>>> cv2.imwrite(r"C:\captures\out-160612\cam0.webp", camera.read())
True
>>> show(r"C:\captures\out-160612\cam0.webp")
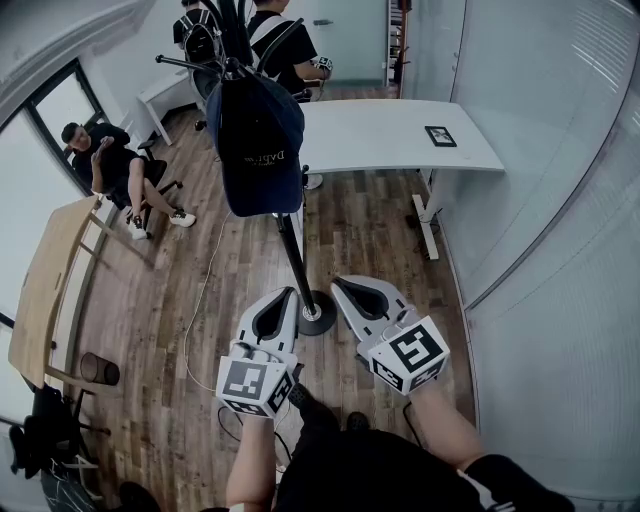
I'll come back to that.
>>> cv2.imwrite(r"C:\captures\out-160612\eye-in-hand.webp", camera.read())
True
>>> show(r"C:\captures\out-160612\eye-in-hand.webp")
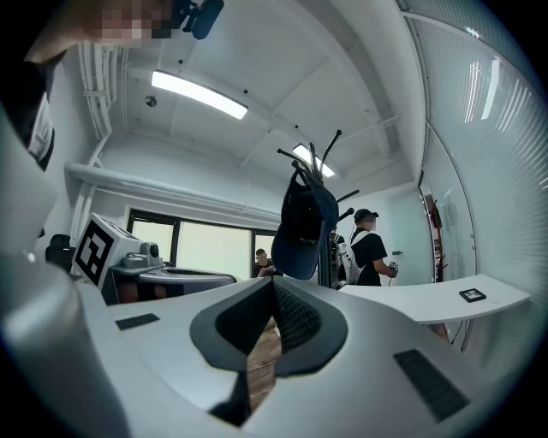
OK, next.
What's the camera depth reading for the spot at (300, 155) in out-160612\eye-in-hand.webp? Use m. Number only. 2.13
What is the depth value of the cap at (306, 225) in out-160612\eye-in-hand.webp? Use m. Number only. 0.35
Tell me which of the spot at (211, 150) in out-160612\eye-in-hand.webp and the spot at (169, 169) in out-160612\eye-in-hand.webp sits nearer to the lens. spot at (169, 169) in out-160612\eye-in-hand.webp
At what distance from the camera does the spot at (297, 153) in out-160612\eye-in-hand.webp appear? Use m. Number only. 2.10
